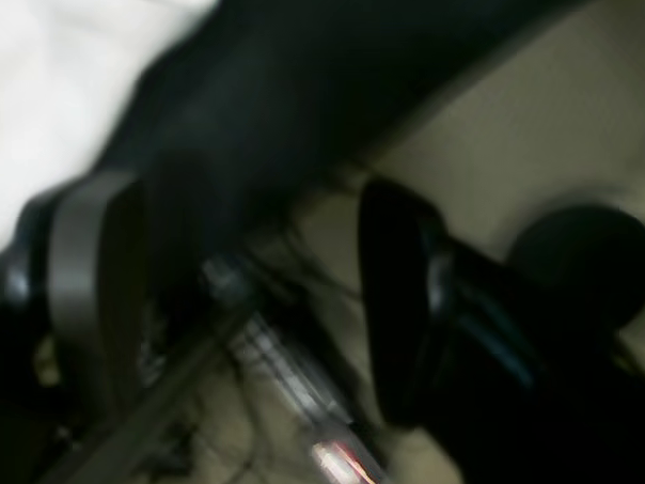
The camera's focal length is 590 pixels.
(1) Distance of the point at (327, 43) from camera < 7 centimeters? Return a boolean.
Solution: False
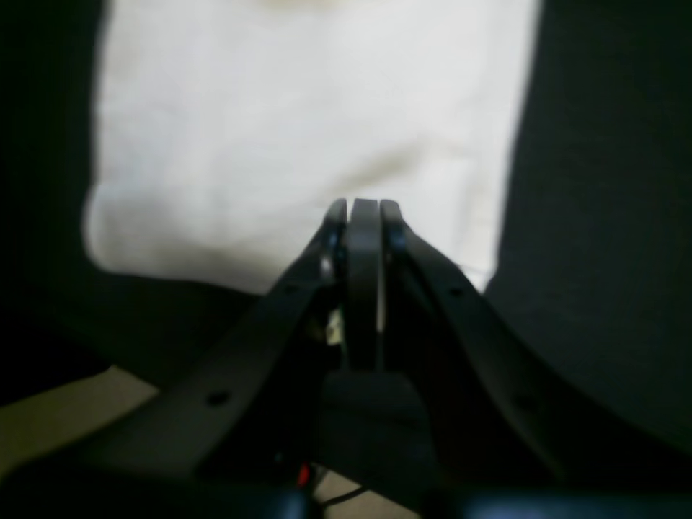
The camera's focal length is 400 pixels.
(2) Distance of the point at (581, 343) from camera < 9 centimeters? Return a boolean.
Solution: False
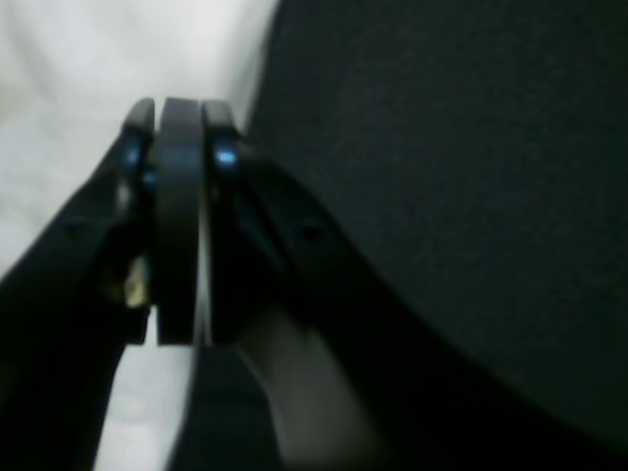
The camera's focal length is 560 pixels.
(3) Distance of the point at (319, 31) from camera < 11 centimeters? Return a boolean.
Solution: False
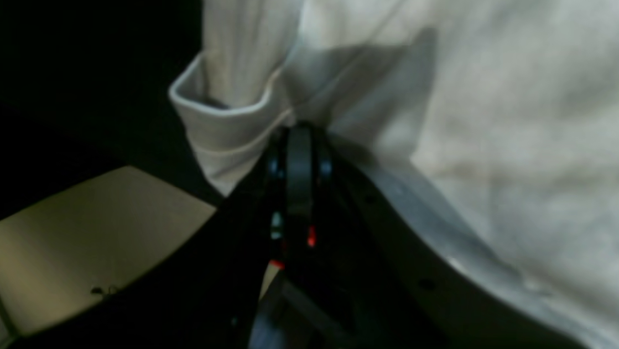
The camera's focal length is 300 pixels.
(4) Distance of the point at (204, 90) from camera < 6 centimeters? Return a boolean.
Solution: False
